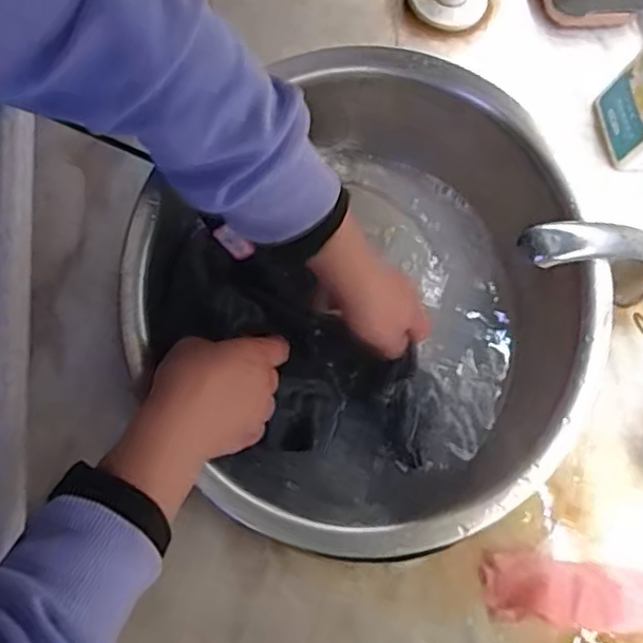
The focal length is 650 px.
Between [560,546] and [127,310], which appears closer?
[127,310]

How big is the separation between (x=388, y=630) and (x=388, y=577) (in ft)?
0.11

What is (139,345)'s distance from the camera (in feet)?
1.50

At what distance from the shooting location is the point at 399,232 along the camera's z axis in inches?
23.12

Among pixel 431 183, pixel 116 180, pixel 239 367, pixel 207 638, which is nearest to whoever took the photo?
pixel 239 367

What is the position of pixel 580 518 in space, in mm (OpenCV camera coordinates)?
(185, 141, 520)

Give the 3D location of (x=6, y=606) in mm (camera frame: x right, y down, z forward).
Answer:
(-133, 119, 273)

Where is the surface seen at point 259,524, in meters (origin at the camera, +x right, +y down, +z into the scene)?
(-0.047, 0.141, 0.476)

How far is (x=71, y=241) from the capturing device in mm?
519

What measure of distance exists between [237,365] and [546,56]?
0.46 m

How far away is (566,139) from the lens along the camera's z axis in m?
0.62

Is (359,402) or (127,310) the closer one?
(127,310)

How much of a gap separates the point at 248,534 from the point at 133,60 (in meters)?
0.35

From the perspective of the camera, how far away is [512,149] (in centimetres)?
51.7

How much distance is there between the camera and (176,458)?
36.2 cm

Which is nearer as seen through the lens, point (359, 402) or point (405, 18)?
point (359, 402)

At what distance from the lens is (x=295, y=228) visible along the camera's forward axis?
371mm

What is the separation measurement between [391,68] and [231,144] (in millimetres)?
207

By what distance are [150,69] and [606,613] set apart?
0.47 m

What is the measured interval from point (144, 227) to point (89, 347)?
11.8cm

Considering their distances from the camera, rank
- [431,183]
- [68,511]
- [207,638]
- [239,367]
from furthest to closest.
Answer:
1. [431,183]
2. [207,638]
3. [239,367]
4. [68,511]

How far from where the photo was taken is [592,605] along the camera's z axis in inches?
19.70

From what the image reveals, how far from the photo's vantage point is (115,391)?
19.39 inches
